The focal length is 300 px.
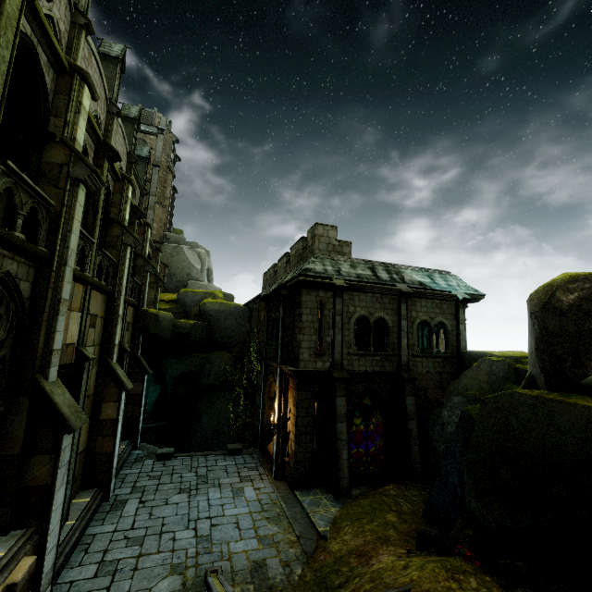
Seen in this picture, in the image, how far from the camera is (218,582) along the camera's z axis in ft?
25.8

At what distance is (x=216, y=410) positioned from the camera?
74.4 ft

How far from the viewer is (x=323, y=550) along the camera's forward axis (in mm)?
9461

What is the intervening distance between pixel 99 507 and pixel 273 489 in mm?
7067

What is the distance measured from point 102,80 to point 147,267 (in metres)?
12.0

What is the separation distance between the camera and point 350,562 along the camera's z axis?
8391mm

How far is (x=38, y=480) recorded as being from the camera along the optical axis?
6.97 m

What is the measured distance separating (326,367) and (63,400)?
9.97m

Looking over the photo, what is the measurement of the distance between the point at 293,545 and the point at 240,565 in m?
1.92

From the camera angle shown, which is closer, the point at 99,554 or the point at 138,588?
the point at 138,588

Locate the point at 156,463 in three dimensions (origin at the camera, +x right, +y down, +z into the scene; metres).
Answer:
(-7.53, 9.07, 16.00)

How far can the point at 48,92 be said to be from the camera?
7.94 meters

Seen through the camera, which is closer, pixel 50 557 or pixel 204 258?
pixel 50 557

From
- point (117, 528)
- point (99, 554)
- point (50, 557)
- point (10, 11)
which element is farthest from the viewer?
point (117, 528)

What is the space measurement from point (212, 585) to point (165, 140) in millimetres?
42081

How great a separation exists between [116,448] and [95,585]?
5.28 metres

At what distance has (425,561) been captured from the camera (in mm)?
6590

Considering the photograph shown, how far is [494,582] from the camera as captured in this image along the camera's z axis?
5664mm

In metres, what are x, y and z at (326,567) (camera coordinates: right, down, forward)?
(0.90, 7.90, 8.62)

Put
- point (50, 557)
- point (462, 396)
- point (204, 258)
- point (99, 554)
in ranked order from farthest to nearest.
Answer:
1. point (204, 258)
2. point (462, 396)
3. point (99, 554)
4. point (50, 557)

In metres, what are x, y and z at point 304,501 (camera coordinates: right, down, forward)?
(0.36, 8.53, 12.27)

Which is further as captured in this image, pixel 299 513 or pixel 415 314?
pixel 415 314

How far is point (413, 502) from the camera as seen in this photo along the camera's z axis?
38.5 feet
